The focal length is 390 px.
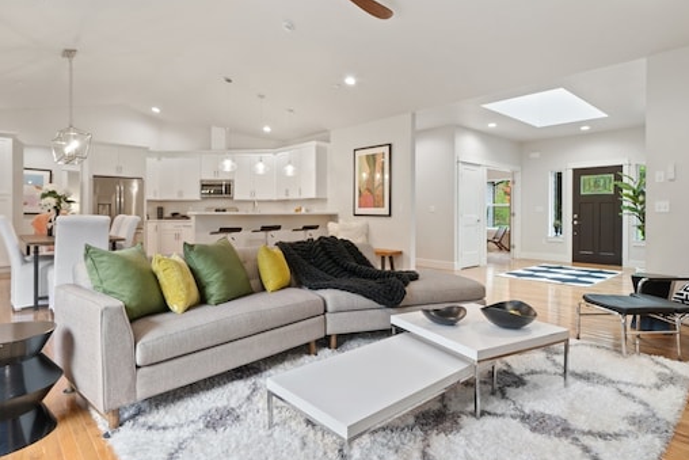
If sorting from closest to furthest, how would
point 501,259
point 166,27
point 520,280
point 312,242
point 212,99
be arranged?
point 312,242
point 166,27
point 520,280
point 212,99
point 501,259

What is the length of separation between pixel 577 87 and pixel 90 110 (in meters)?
8.31

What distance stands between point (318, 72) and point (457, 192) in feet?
11.7

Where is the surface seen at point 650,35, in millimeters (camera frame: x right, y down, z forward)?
(2864, -1816, 3531)

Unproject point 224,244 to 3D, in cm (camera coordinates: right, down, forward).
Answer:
(-90, 11, 299)

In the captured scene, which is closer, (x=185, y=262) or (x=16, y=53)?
(x=185, y=262)

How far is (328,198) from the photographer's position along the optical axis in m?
7.59

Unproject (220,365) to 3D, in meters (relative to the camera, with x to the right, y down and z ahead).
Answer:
(-0.72, 0.79, 2.34)

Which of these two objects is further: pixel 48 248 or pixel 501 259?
pixel 501 259

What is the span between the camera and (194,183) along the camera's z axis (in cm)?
852

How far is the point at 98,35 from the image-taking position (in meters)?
4.58

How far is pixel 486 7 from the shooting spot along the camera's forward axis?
11.5ft

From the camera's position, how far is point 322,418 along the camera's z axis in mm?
1503

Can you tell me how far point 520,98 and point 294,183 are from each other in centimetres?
435

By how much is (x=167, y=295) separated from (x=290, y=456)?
1275 millimetres

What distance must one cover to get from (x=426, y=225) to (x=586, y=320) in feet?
13.7

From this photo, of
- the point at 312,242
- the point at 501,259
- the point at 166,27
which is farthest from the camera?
the point at 501,259

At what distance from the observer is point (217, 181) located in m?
8.64

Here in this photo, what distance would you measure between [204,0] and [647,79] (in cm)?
457

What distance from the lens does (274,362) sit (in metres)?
2.79

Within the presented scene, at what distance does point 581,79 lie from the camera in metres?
4.76

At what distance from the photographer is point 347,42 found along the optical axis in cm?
448

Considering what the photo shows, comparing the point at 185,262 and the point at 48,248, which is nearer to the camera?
the point at 185,262
